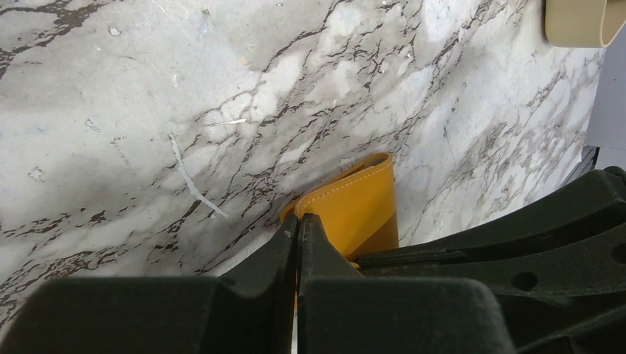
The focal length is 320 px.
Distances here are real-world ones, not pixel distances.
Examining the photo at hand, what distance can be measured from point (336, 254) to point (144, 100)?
80 mm

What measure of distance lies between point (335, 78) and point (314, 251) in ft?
0.301

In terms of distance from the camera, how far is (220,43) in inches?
4.56

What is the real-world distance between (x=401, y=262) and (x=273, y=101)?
100 mm

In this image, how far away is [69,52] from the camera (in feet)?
0.297

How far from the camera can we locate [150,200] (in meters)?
0.117

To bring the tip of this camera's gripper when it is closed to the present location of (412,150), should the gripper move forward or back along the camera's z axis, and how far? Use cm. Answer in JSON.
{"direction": "forward", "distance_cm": 6.5}

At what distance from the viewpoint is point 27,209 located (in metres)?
0.095

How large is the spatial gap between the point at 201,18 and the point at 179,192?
0.208 feet

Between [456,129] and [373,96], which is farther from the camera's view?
[456,129]

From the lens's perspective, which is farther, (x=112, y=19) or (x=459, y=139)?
(x=459, y=139)

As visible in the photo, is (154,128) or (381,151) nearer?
(154,128)

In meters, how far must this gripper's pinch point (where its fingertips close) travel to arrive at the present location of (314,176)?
0.027

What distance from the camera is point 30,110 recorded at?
0.089 metres

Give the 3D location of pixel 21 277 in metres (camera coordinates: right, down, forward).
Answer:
(-0.092, 0.030, 0.099)

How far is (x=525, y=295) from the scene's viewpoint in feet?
0.410

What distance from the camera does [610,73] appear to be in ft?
1.560

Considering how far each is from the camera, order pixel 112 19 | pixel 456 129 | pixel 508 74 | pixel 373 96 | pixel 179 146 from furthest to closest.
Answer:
pixel 508 74 > pixel 456 129 > pixel 373 96 > pixel 179 146 > pixel 112 19

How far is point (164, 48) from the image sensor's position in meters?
0.105

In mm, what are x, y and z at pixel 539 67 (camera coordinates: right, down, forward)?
(221, -112, 312)

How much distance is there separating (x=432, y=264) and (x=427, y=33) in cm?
13.2

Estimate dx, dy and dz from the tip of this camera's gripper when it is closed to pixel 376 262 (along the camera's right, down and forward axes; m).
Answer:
(0.039, 0.024, 0.019)

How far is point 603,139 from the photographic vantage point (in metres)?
0.542

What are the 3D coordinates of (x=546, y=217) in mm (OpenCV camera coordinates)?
(100, 16, 137)

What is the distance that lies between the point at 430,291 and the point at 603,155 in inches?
28.40

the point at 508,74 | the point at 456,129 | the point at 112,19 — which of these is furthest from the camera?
the point at 508,74

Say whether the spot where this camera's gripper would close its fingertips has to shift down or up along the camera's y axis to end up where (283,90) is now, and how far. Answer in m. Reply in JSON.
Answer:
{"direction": "up", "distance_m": 0.058}
